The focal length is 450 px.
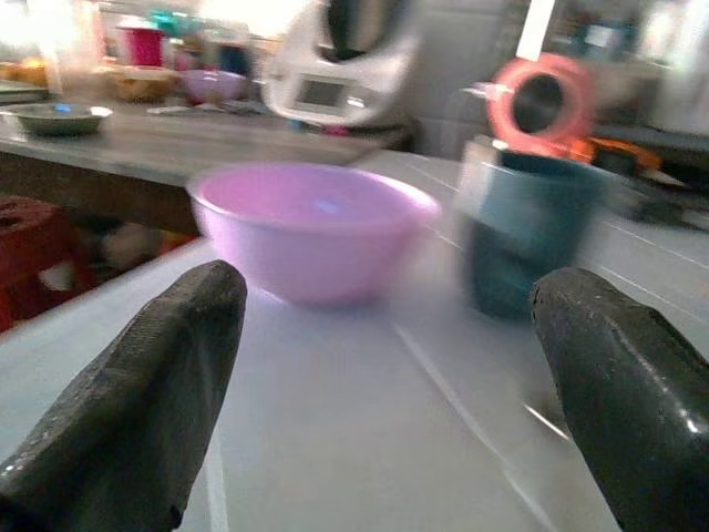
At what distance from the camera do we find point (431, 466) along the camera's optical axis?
164mm

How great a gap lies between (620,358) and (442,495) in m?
0.108

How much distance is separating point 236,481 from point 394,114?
0.810 m

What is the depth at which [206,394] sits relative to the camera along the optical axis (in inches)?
3.08

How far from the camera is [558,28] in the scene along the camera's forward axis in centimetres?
68.1

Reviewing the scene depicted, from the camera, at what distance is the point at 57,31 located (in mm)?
866

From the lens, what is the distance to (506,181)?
238 mm

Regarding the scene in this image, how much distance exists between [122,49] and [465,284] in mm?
1102

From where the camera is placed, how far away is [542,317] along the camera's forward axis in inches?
3.80

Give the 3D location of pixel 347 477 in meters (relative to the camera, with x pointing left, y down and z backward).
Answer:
(0.003, 0.076, -0.157)

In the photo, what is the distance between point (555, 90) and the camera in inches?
24.87

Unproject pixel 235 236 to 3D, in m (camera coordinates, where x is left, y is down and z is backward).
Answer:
(0.061, -0.011, -0.230)

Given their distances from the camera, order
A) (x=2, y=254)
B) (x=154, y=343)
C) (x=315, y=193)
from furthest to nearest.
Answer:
(x=2, y=254), (x=315, y=193), (x=154, y=343)

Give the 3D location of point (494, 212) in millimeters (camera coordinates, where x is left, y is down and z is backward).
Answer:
(-76, -26, -246)

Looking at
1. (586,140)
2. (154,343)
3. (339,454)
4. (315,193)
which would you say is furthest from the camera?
(586,140)

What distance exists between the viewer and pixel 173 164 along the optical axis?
0.544 metres

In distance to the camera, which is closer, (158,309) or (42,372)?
(158,309)

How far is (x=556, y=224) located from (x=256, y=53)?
1.060 meters

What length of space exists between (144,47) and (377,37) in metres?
0.591

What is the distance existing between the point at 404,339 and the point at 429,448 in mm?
73

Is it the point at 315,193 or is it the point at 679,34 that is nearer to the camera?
the point at 315,193

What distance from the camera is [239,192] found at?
0.940ft

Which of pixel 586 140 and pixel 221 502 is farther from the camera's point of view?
pixel 586 140
